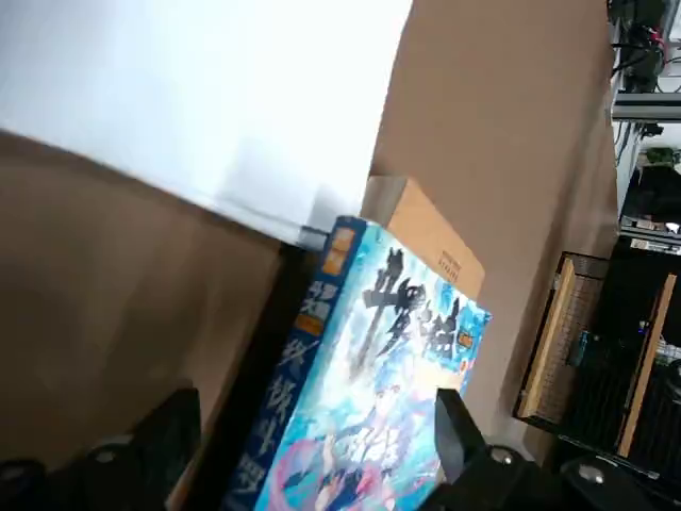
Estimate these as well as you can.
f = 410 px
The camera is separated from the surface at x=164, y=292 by 12.9 centimetres.
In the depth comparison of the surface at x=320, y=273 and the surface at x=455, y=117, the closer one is the surface at x=320, y=273.
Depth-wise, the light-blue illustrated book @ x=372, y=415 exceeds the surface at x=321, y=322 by 3.3 centimetres.
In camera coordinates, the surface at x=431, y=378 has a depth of 21.4 centimetres.
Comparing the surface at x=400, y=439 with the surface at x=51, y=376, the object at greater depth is the surface at x=400, y=439.
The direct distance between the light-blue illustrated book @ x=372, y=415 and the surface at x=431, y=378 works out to 4.9 centimetres.
